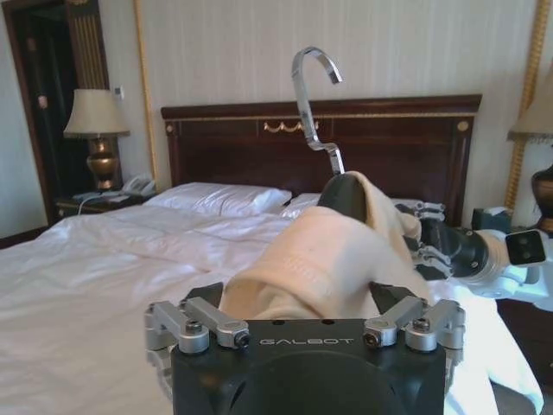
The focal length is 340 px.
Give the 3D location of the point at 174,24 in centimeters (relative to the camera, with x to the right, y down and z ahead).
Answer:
(-69.1, -124.6, 224.9)

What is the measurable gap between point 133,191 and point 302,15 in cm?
158.4

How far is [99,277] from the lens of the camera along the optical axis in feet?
3.764

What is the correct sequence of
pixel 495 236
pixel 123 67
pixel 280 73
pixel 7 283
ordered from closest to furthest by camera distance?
pixel 495 236 < pixel 7 283 < pixel 280 73 < pixel 123 67

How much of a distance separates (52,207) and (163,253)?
2.797 metres

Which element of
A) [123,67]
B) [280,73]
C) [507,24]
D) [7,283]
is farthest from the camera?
[123,67]

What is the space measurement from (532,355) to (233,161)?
1828mm

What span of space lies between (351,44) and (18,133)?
3.108 m

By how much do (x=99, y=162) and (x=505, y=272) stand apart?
2.620 m

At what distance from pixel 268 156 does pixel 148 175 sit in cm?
104.8

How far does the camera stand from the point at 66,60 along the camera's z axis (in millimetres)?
3276

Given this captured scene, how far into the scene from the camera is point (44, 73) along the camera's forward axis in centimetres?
316.7

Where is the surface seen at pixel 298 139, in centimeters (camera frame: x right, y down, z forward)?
(12.2, -42.9, 202.7)

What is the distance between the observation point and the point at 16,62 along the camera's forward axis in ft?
9.952

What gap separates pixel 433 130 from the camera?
1711mm

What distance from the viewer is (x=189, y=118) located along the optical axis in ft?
7.547

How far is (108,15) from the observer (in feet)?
8.090

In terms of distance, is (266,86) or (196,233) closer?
(196,233)

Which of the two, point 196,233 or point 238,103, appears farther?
point 238,103

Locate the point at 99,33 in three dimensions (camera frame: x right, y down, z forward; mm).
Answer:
(-1335, -1338, 2529)

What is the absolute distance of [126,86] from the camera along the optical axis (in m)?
2.553

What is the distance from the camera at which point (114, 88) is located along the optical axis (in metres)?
2.608

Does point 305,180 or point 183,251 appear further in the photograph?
point 305,180
